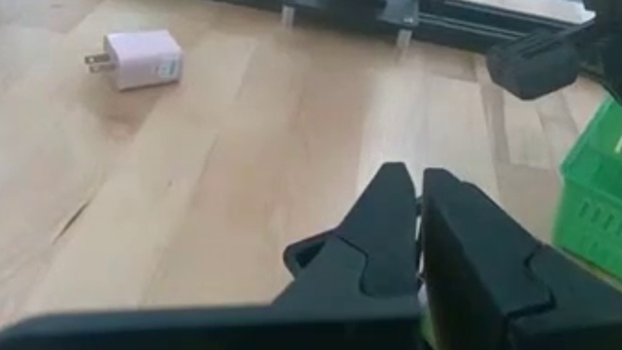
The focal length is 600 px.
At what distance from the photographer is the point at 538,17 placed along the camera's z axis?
1.894 ft

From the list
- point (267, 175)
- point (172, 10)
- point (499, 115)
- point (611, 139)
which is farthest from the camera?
point (172, 10)

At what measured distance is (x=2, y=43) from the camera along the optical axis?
0.447m

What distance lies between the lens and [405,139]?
0.423 metres

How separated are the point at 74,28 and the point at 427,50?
0.976ft

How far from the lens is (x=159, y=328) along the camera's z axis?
37 millimetres

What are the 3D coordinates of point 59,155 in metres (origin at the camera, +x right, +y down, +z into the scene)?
(-0.145, -0.013, 0.364)

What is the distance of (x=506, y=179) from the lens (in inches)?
15.72

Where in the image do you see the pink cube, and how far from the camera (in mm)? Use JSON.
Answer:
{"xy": [135, 59], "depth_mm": 412}

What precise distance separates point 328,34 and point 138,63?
0.184 metres

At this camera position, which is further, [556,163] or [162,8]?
[162,8]

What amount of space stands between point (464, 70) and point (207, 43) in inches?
8.78

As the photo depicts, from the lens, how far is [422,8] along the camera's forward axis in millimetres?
550

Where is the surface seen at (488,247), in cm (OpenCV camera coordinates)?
(2.3, 0.9, 7.6)

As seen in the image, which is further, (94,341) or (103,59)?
(103,59)

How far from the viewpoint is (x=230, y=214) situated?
34.4cm

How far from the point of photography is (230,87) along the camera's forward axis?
0.442m

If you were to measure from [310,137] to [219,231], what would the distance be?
0.105 meters
